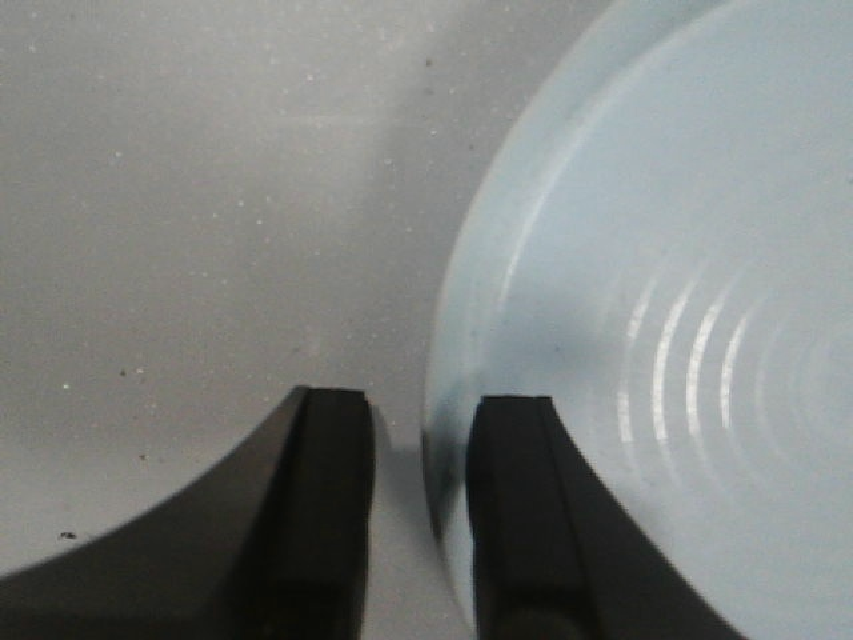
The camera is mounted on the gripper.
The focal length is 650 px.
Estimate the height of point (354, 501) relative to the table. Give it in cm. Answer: 4.9 cm
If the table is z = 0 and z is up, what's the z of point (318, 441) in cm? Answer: 3.5 cm
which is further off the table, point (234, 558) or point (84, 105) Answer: Point (234, 558)
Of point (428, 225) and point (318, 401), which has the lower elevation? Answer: Point (428, 225)
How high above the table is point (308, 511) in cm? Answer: 5.1 cm
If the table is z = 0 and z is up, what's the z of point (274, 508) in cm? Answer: 5.2 cm
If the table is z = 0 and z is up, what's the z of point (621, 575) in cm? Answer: 6.3 cm
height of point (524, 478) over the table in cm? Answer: 4.4 cm
